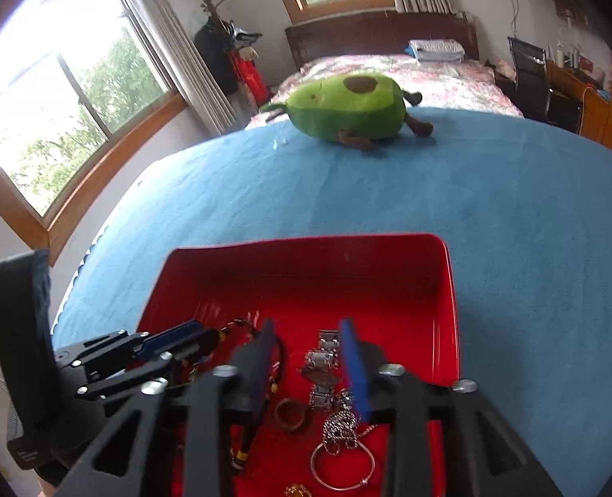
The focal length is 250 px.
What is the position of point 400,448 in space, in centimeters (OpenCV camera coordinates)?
(2.2, 4.7, 4.1)

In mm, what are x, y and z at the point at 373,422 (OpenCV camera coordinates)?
(21, 52, 59)

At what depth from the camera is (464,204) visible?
0.226 m

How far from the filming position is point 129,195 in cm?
62.6

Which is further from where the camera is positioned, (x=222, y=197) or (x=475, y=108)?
(x=475, y=108)

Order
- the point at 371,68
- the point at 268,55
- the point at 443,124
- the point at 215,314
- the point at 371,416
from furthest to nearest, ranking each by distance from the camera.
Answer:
the point at 268,55
the point at 371,68
the point at 443,124
the point at 215,314
the point at 371,416

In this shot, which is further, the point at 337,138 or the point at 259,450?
the point at 337,138

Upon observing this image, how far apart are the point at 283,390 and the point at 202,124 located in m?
2.044

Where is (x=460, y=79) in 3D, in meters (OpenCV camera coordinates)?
(1.077, -1.211, 1.171)

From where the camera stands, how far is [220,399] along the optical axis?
0.062 metres

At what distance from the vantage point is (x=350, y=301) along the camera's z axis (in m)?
0.210

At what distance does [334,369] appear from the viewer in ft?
0.523

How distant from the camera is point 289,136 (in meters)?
0.436

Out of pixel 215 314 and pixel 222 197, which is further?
pixel 222 197

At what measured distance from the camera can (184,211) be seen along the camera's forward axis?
1.320ft

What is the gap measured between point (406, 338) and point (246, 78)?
2.263 meters

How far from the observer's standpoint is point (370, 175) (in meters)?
0.297

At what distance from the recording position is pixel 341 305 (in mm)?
211

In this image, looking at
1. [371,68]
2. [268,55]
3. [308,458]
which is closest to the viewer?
[308,458]

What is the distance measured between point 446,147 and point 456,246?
0.175 meters

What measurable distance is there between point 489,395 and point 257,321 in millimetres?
217

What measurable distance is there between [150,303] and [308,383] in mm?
164

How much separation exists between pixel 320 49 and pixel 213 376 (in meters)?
2.671
